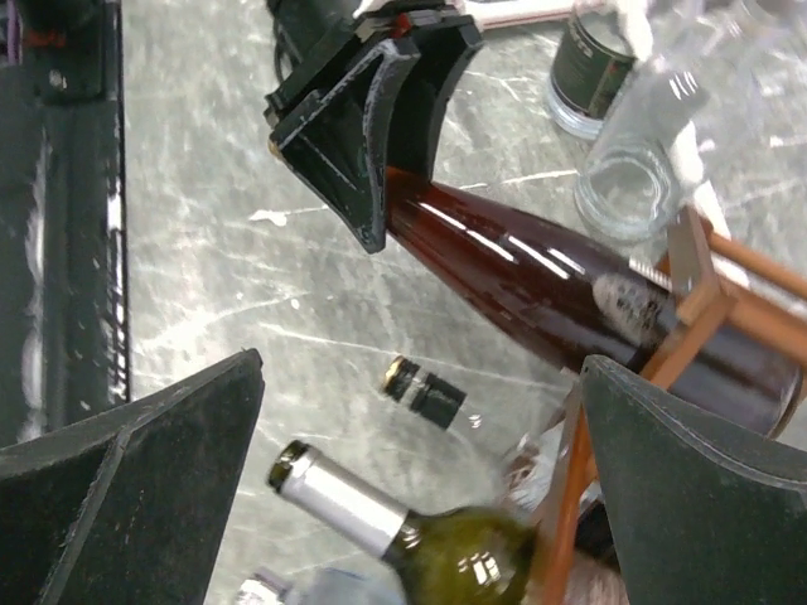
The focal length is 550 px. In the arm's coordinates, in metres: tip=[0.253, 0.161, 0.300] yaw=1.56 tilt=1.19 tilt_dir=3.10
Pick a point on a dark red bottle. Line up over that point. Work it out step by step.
Dark red bottle: pixel (560, 293)
Where the gripper would land: (406, 441)
Offset right in the picture ≈ 0.077 m
Offset up in the picture ≈ 0.064 m
Picture right, in the arm's axes = (cos(yaw), sin(yaw)) = (cos(1.56), sin(1.56)) = (0.011, 1.000)
Picture up, in the arm's axes = (-sin(yaw), cos(yaw)) = (-1.000, 0.011)
Move = offset right × picture right + offset up × picture up = 0.077 × (0.011, 1.000) + 0.064 × (-1.000, 0.011) = (-0.063, 0.078) m
Target = tip + move = (0.253, 0.161) + (-0.063, 0.078) = (0.190, 0.239) m
Distance to move = √((-0.063)² + 0.078²) = 0.100 m
Lined up to begin with (within 0.02 m)? 0.100 ≥ 0.02, so no
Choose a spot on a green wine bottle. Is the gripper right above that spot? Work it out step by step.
Green wine bottle: pixel (457, 553)
Where the gripper would land: (406, 441)
Offset right in the picture ≈ 0.023 m
Offset up in the picture ≈ -0.062 m
Picture right, in the arm's axes = (cos(yaw), sin(yaw)) = (cos(1.56), sin(1.56)) = (0.011, 1.000)
Picture up, in the arm's axes = (-sin(yaw), cos(yaw)) = (-1.000, 0.011)
Move = offset right × picture right + offset up × picture up = 0.023 × (0.011, 1.000) + (-0.062) × (-1.000, 0.011) = (0.062, 0.022) m
Target = tip + move = (0.253, 0.161) + (0.062, 0.022) = (0.315, 0.183) m
Distance to move = √(0.062² + 0.022²) = 0.066 m
Lined up (within 0.02 m)? 0.066 ≥ 0.02, so no
